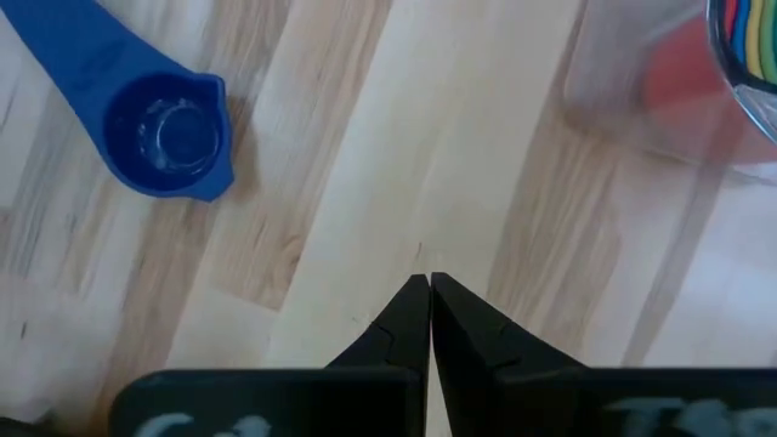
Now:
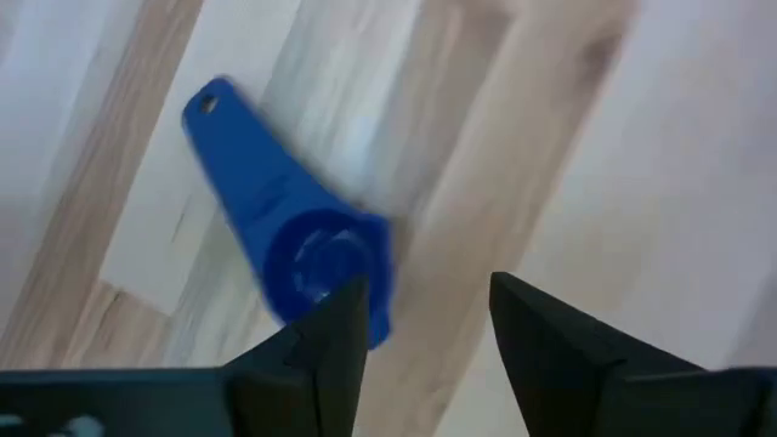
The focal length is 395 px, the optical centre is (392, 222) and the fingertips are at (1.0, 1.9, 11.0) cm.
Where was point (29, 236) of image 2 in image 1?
out of view
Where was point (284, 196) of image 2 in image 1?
[115, 62]
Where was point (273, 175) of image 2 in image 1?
[100, 42]
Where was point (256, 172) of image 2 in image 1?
[83, 40]
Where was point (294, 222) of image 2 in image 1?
[129, 89]
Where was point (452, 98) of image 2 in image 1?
out of view
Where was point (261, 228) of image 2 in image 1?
[94, 96]
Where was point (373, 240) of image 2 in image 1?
[211, 100]
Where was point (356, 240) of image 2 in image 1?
[197, 107]
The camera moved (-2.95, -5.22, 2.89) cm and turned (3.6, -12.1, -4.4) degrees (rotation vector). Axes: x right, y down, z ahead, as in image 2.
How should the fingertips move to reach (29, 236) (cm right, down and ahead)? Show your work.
Match in image 1: out of view, so can't triangulate
Estimated depth ≈ 19.3 cm
Right of the camera ≈ -18.0 cm
Down from the camera ≈ 0.7 cm
From the fingertips = (right, down, depth) − fingertips = (-18.0, 0.7, 19.3) − (1.0, 1.9, 11.0) = (-19.0, -1.2, 8.3) cm
Would the fingertips close on that exact spot? no
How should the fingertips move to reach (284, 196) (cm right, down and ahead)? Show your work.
Match in image 1: (115, 62)
Lens distortion: small
Without the rotation = (115, 62) rotated by (-3.6, 12.1, 4.4) degrees = (239, 91)
Shift in y = 91 − 196 = -105 px
Pixels from centre = 91 − 222 = -131 px
Depth = (focal length × move down − pixels from centre × move ahead) / shift = (395 × (-5.22) − (-131) × 2.89) / (-105) = (-2061.9 − (-378.59)) / (-105) = -1683.31 / (-105) = 16.0 cm
Right of the camera = (x − centre x) × depth / focal length = (284 − 392) × 16.0 / 395 = -4.4 cm
Down from the camera = (y − centre y) × depth / focal length = (196 − 222) × 16.0 / 395 = -1.1 cm
From the fingertips = (right, down, depth) − fingertips = (-4.4, -1.1, 16.0) − (1.0, 1.9, 11.0) = (-5.4, -3.0, 5.0) cm
Would the fingertips close on that exact spot? no
